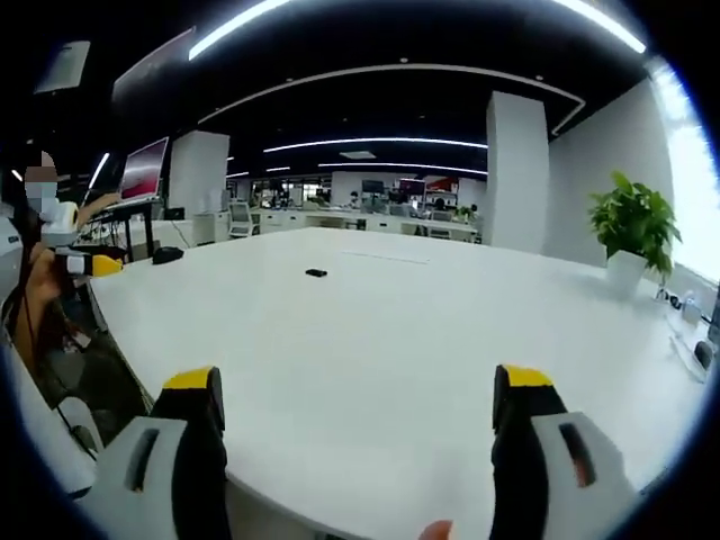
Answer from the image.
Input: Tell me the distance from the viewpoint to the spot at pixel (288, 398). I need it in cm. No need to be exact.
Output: 15
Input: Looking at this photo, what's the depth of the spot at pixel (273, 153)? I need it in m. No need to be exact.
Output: 5.24
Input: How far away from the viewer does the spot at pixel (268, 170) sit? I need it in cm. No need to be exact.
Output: 538
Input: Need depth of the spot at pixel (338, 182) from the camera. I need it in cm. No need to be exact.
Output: 531
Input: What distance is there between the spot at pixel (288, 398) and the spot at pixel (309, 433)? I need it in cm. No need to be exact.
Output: 4
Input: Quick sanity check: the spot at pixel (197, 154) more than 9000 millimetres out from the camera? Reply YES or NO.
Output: NO
